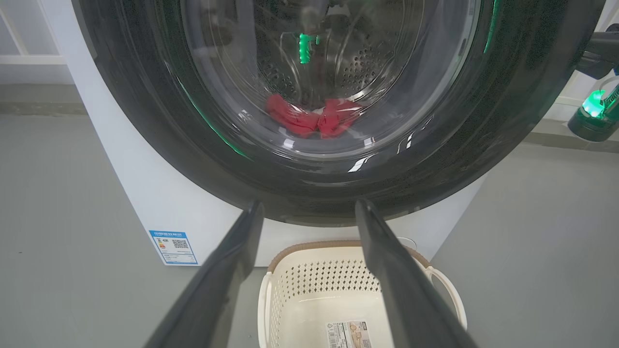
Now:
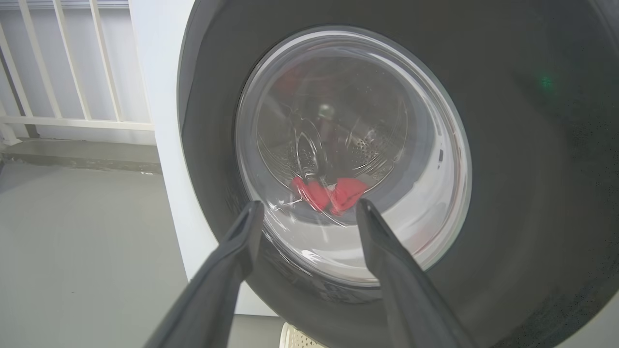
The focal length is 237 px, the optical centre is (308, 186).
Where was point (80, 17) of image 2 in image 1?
out of view
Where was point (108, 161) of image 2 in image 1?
[56, 104]
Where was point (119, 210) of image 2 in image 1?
[74, 160]
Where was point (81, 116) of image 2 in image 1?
[17, 51]
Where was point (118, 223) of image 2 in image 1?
[73, 174]
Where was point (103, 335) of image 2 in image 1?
[61, 298]
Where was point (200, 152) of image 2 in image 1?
[114, 45]
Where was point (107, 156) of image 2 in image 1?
[55, 99]
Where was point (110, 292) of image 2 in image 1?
[67, 250]
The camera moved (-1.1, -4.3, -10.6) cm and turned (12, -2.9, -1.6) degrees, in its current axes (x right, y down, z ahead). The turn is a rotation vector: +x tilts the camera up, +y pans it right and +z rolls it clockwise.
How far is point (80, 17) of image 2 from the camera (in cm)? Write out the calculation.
Same point in image 1: out of view, so can't triangulate
Estimated depth ≈ 102.0 cm
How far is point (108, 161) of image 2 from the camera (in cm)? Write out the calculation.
Same point in image 1: (56, 104)
Lens distortion: too large to triangulate
Estimated depth ≈ 122.8 cm
